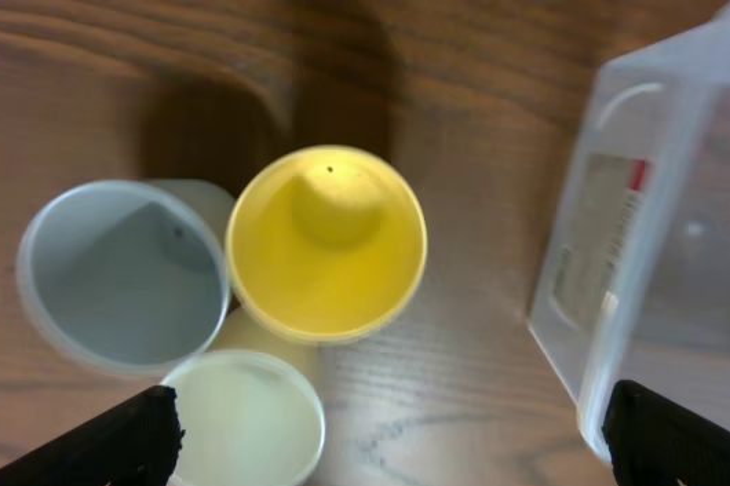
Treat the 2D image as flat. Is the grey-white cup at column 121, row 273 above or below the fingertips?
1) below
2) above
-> 2)
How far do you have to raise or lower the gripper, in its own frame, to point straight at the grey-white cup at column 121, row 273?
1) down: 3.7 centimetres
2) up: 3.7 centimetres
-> 1)
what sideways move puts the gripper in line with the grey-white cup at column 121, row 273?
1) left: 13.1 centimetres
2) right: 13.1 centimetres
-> 1)
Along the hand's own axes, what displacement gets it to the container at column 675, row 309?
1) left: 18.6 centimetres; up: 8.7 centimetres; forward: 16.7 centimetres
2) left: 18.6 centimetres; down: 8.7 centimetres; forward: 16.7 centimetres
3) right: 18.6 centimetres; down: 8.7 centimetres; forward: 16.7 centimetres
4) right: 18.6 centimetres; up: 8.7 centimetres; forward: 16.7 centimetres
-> 3)
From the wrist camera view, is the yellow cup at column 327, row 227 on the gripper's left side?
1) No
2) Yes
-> 2)
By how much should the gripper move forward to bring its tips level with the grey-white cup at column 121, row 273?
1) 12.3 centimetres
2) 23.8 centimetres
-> 1)
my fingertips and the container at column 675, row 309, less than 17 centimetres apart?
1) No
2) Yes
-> 1)
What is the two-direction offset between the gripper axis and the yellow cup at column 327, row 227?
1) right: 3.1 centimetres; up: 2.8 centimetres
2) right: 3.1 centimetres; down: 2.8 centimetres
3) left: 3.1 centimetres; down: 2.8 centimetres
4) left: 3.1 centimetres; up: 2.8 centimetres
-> 3)
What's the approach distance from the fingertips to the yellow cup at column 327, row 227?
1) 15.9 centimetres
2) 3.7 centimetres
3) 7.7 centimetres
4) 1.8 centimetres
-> 1)
